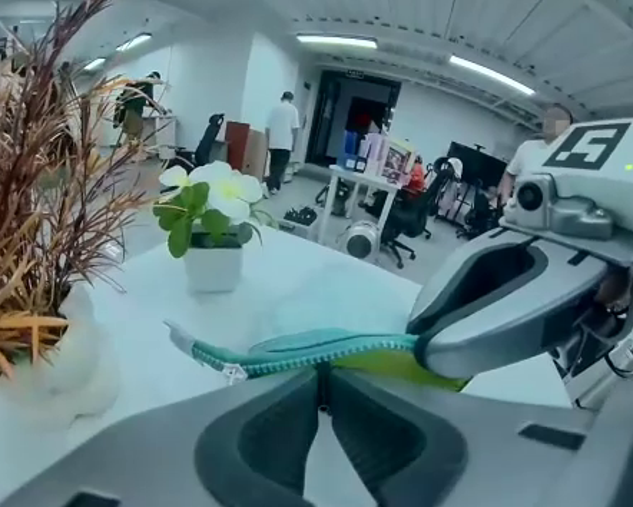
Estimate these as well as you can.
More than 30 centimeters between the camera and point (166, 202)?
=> No
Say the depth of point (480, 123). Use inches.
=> It's roughly 128 inches from the lens.
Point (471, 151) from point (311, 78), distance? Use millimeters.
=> My estimate is 3365 millimeters.
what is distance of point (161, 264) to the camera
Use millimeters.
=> 267 millimeters, roughly.
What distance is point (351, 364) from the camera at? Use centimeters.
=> Looks like 10 centimeters.
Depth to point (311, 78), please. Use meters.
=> Its depth is about 3.53 meters.
